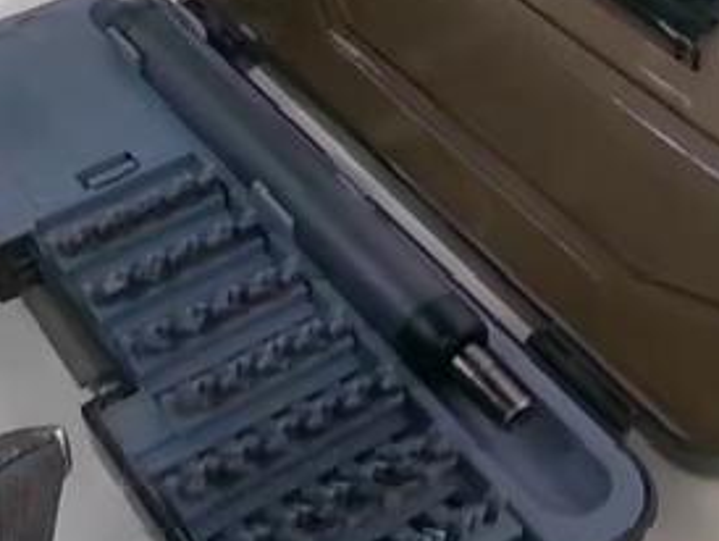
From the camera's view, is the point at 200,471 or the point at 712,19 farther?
the point at 712,19

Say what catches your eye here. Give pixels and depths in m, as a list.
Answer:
- driver handle [318,219]: 0.221 m

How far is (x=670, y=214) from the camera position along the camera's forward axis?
0.755 ft

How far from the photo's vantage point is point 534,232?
9.16 inches

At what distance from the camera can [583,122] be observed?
0.815 feet

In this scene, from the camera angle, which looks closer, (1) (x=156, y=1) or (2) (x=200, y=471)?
(2) (x=200, y=471)

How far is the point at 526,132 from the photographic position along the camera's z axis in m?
0.25

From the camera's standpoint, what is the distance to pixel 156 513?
18.4 centimetres

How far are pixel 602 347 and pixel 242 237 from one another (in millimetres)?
78

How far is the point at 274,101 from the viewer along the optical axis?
0.26m

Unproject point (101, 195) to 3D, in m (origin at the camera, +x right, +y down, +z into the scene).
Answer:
(-0.057, -0.016, 0.230)

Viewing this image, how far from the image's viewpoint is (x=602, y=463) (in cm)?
18.7

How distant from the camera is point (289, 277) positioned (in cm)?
21.6

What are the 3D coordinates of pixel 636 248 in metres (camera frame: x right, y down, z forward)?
(0.058, -0.004, 0.226)

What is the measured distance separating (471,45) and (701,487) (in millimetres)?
125

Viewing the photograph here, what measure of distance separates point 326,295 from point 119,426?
50mm
